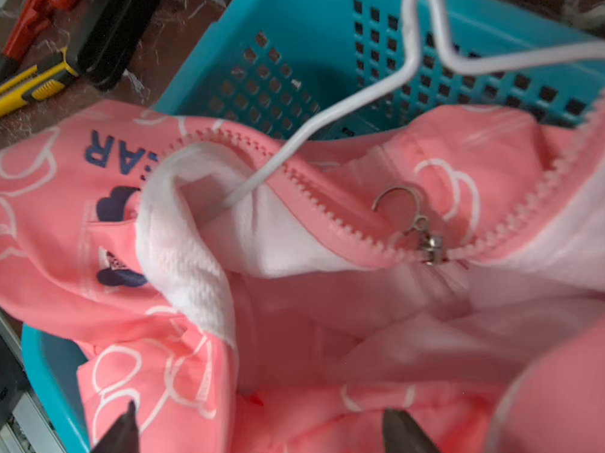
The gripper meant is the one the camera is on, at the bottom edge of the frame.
- how much up/down does the arm need to go, in the gripper's own frame, to face the basket located at (303, 0) straight on
- 80 mm up
- In the left-right direction, how far is the pink jacket located at (380, 345) from the fingers?
- 50 mm to the right
- gripper pushed 400 mm where it points... still short of the basket located at (303, 0)? True or false?
- false
